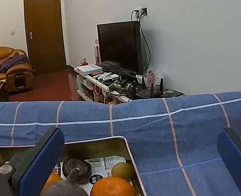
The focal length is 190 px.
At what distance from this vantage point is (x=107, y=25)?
5.966 ft

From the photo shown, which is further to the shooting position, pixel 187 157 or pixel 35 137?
pixel 35 137

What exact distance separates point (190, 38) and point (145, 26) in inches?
20.26

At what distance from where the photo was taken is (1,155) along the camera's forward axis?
0.759 ft

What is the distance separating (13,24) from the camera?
136.19 inches

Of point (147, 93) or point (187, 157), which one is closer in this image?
point (187, 157)

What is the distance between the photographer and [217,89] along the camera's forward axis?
1.08m

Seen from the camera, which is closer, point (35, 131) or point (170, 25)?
point (35, 131)

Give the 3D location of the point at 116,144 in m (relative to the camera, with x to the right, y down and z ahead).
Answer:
(-0.007, 0.064, 0.254)

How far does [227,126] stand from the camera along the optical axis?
0.26 m

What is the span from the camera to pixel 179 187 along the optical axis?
20.4 cm

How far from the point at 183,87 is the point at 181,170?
118.6cm

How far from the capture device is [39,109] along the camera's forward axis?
313 millimetres

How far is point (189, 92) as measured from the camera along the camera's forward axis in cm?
129.8

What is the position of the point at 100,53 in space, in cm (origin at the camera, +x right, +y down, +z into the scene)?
(-23.5, -50.4, 213.9)

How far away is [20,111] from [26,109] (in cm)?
1.4

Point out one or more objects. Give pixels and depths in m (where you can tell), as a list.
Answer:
- blue checked cloth (187, 140): 0.262 m
- tin (138, 171)

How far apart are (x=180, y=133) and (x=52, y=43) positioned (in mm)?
4332
